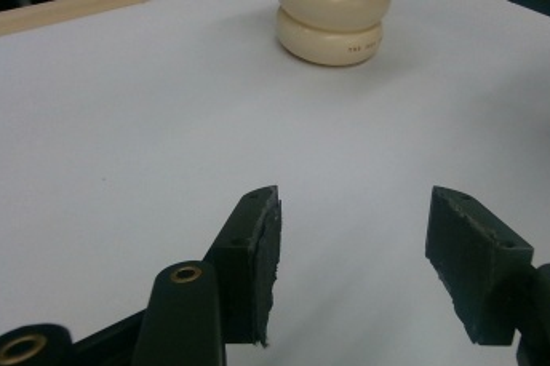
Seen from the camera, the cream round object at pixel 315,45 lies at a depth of 11.8 in.
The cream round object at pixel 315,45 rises 1.2 in from the work surface.
